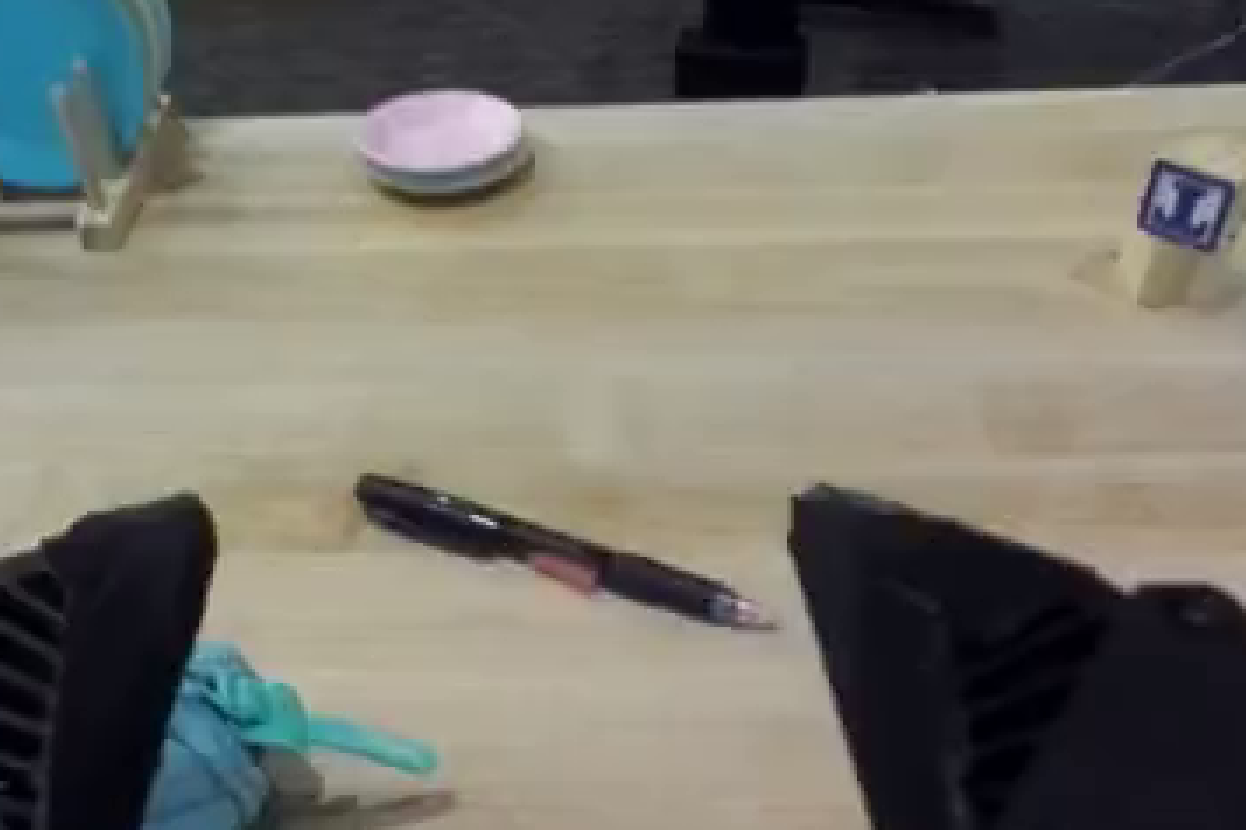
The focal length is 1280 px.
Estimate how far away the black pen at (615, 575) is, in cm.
41.4
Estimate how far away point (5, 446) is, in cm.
47.4
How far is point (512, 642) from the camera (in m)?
0.383
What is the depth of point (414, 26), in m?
2.927
